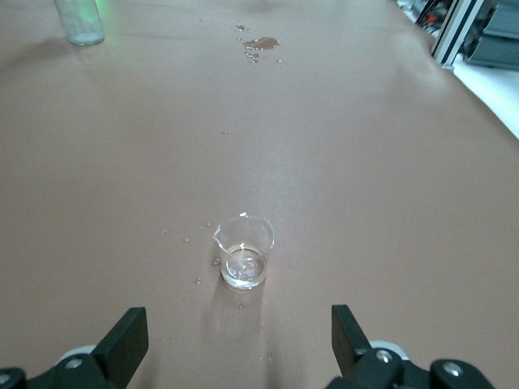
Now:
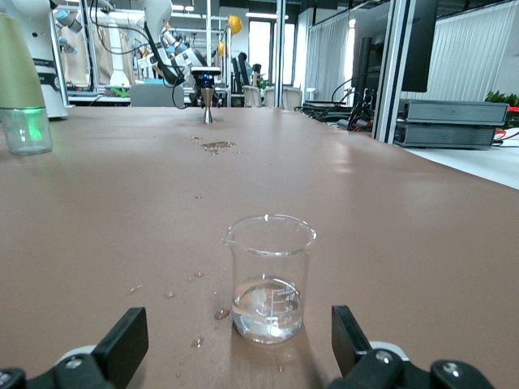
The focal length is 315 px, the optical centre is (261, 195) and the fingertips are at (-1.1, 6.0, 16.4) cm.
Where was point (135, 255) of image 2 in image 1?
[167, 197]
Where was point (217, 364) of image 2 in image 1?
[206, 297]
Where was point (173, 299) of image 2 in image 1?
[188, 244]
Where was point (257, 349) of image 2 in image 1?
[231, 292]
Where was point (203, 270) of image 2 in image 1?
[213, 221]
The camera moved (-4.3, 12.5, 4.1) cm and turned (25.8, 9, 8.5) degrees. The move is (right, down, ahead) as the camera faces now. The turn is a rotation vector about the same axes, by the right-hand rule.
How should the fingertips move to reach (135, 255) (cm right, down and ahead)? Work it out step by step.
Match in image 1: (167, 197)
Lens distortion: small
With the camera's turn undone = (167, 197) rotated by (-25.8, -9, -8.5) degrees = (106, 377)
Disparity in y = 377 − 255 = 122 px
Pixels from centre = 377 − 195 = 182 px
Depth = (focal length × move down − pixels from centre × move ahead) / disparity = (315 × 12.5 − 182 × 4.1) / 122 = (3937.5 − 746.2) / 122 = 3191.3 / 122 = 26.2 cm
Right of the camera = (x − centre x) × depth / focal length = (135 − 261) × 26.2 / 315 = -10.5 cm
Down from the camera = (y − centre y) × depth / focal length = (255 − 195) × 26.2 / 315 = 5.0 cm
Offset = (right, down, depth) − fingertips = (-10.5, 5.0, 26.2) − (-1.1, 6.0, 16.4) = (-9.4, -1.0, 9.8) cm
Would the fingertips close on that exact spot? no
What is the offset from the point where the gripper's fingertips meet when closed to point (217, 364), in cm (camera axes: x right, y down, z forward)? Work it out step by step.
Match in image 1: (206, 297)
Lens distortion: small
With the camera's turn undone = (206, 297) rotated by (-25.8, -9, -8.5) degrees = (160, 523)
Disparity in y = 523 − 364 = 159 px
Pixels from centre = 523 − 195 = 328 px
Depth = (focal length × move down − pixels from centre × move ahead) / disparity = (315 × 12.5 − 328 × 4.1) / 159 = (3937.5 − 1344.8) / 159 = 2592.7 / 159 = 16.3 cm
Right of the camera = (x − centre x) × depth / focal length = (217 − 261) × 16.3 / 315 = -2.3 cm
Down from the camera = (y − centre y) × depth / focal length = (364 − 195) × 16.3 / 315 = 8.7 cm
Offset = (right, down, depth) − fingertips = (-2.3, 8.7, 16.3) − (-1.1, 6.0, 16.4) = (-1.2, 2.7, -0.1) cm
Would the fingertips close on that exact spot? no
